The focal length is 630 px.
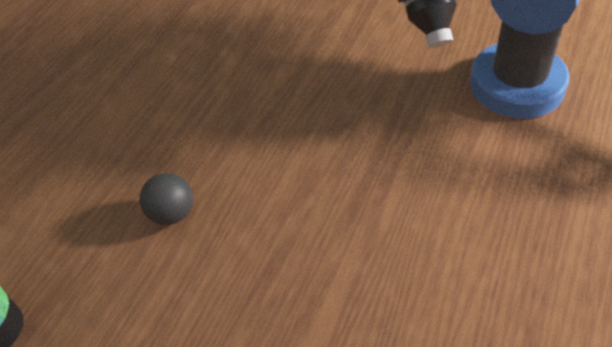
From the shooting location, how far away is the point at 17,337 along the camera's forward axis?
0.739m

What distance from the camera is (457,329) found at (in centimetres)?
69.8

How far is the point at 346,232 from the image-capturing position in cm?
79.6

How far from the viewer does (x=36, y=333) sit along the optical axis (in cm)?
74.2

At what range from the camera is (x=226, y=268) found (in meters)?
0.776

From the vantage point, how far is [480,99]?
2.997ft

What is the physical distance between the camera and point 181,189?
0.791 m

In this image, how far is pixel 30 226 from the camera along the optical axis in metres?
0.843

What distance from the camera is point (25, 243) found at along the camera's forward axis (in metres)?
0.827
